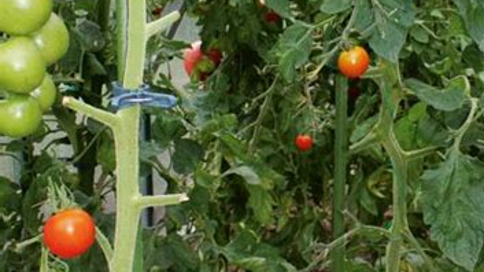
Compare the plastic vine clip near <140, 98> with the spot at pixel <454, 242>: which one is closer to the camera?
The closer one is the plastic vine clip near <140, 98>.
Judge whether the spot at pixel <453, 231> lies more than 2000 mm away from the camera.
no
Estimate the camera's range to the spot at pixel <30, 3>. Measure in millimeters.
I'd say 1118 mm.
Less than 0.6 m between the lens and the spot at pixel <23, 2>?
no
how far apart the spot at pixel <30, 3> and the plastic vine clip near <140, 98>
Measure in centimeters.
roughly 11.8 cm
